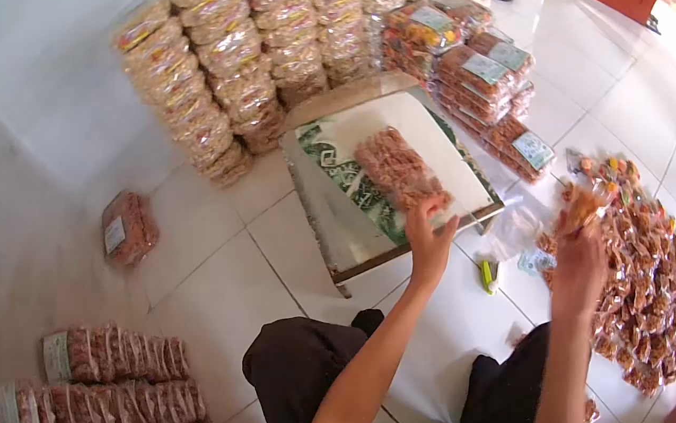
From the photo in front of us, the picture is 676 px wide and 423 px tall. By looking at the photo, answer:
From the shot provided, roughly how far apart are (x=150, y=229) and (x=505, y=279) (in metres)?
1.048

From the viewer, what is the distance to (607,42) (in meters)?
1.108

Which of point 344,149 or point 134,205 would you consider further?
point 134,205

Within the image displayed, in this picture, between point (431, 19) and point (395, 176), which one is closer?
point (395, 176)

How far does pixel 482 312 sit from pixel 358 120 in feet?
1.783

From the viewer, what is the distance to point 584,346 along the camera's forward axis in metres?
0.247

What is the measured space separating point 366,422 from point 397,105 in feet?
2.266

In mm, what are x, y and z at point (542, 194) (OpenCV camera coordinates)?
(569, -57, 785)

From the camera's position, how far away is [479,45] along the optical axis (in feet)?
2.712

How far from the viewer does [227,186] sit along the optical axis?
954mm

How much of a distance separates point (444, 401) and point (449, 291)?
0.268m

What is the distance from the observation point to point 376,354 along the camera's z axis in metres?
0.340

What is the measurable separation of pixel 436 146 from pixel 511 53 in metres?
0.406

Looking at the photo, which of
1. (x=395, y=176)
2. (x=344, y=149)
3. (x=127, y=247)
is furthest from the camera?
(x=127, y=247)

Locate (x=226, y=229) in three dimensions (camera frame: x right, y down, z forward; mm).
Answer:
(-329, 49, 918)

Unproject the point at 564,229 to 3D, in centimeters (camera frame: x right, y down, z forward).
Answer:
(25.9, 1.7, 30.9)

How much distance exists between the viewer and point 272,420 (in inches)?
13.34

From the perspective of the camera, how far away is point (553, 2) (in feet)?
4.524

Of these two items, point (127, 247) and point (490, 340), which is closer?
point (490, 340)

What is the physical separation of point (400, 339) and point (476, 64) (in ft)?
2.372

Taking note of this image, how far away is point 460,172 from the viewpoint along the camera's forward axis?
67.1 cm

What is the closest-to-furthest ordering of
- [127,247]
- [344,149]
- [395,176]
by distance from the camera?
[395,176], [344,149], [127,247]

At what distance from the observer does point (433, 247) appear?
1.376ft
